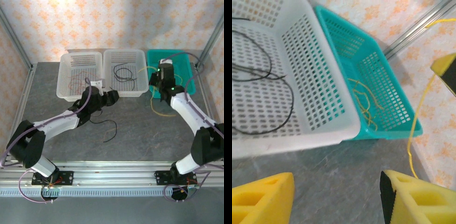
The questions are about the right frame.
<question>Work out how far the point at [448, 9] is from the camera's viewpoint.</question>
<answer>59.5cm.</answer>
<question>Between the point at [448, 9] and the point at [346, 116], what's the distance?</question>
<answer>54.7cm.</answer>
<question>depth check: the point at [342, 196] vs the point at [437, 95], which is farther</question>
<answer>The point at [437, 95].</answer>
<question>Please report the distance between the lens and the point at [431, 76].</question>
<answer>63.9cm.</answer>
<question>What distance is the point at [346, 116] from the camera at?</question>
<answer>30.8cm.</answer>
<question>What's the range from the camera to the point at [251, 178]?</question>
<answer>24.7cm.</answer>
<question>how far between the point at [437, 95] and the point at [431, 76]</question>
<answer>6.9cm.</answer>
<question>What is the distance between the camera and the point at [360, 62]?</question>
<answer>62.4cm.</answer>
